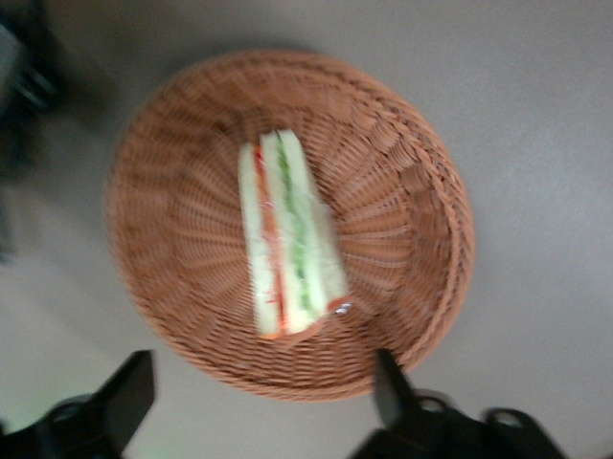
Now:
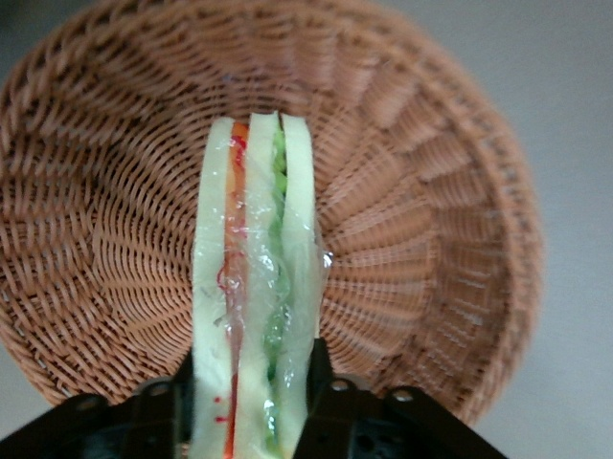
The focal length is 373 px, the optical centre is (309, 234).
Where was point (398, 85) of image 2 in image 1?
[342, 96]
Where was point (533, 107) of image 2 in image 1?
[456, 84]
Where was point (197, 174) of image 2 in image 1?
[236, 181]
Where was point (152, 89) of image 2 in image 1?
[199, 131]
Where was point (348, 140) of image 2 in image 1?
[326, 137]
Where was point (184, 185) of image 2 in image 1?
[229, 189]
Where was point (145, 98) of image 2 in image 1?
[195, 138]
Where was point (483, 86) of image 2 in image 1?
[414, 78]
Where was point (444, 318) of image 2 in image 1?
[423, 251]
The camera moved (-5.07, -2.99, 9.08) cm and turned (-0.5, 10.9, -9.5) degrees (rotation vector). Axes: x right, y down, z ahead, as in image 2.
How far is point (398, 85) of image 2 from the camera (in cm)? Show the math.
Same point in image 1: (342, 96)
Lens distortion: small
Without the rotation = (342, 96) rotated by (0.5, -10.9, 9.5) degrees = (294, 94)
Parallax in x = 294 - 398 = -104 px
Pixels from centre = 294 - 309 = -15 px
Depth = (focal length * move right - pixels from centre * move ahead) / parallax = (373 * (-5.07) - (-15) * 9.08) / (-104) = (-1891.11 - (-136.2)) / (-104) = -1754.91 / (-104) = 16.9 cm
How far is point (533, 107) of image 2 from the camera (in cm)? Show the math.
Same point in image 1: (456, 84)
Lens distortion: small
Without the rotation = (456, 84) rotated by (0.5, -10.9, 9.5) degrees = (401, 108)
Parallax in x = 401 - 533 = -132 px
Pixels from centre = 401 - 309 = 92 px
Depth = (focal length * move right - pixels from centre * move ahead) / parallax = (373 * (-5.07) - 92 * 9.08) / (-132) = (-1891.11 - 835.36) / (-132) = -2726.47 / (-132) = 20.7 cm
